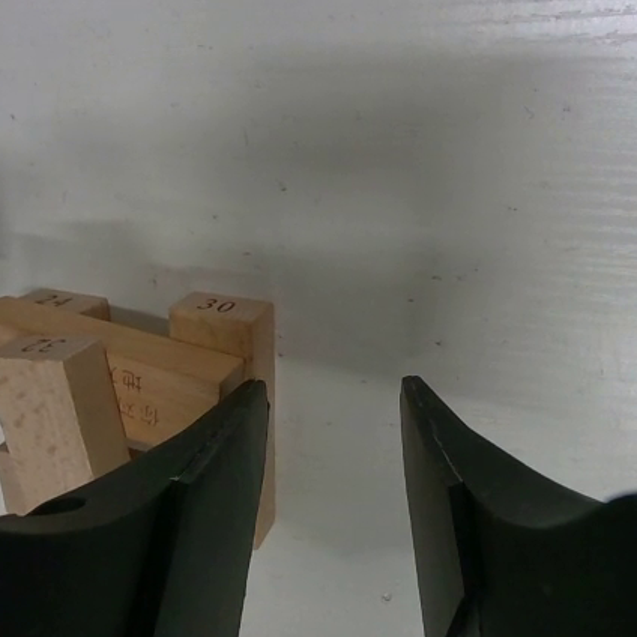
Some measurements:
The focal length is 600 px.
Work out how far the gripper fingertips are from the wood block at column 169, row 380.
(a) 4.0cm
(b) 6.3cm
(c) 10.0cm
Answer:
(a) 4.0cm
